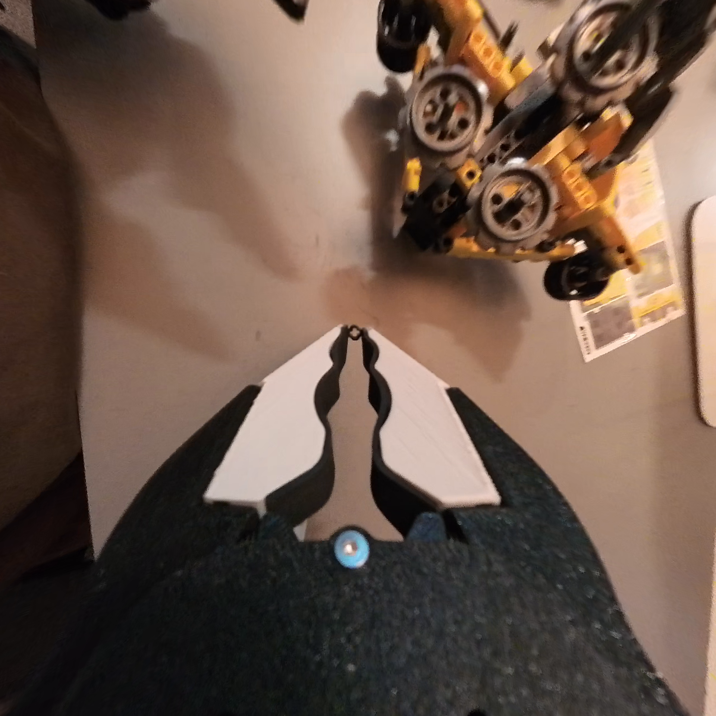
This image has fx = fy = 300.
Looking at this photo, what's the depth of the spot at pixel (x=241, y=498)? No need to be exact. 6 cm.
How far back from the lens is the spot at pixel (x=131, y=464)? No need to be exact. 18 cm.
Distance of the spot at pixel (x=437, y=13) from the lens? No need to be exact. 15 cm.
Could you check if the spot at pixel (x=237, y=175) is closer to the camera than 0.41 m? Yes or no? Yes.
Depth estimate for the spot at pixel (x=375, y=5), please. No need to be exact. 20 cm.
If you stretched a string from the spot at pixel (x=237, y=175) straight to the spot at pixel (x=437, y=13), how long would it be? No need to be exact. 13 cm.
